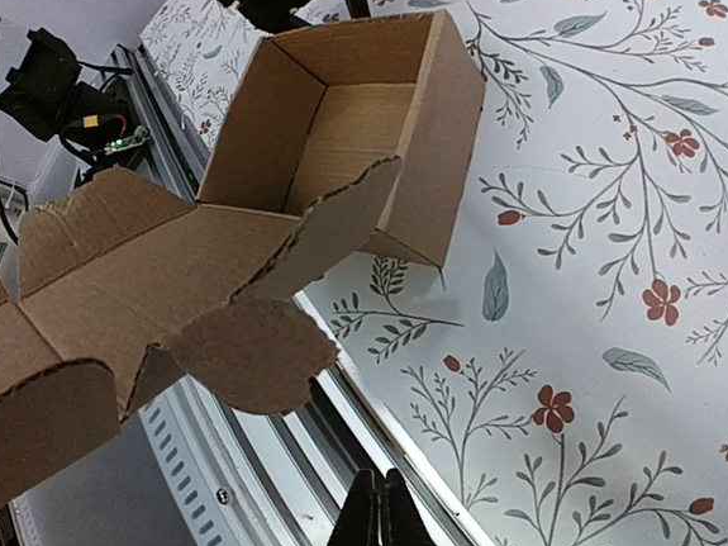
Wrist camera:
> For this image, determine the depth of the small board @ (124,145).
367 mm.
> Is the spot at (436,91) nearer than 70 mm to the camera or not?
No.
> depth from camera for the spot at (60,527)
333 mm.
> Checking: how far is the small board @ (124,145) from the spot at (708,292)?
460 mm.
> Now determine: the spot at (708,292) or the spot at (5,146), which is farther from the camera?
The spot at (5,146).
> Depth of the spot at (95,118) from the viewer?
367 mm.
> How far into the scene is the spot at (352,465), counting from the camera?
198 mm.
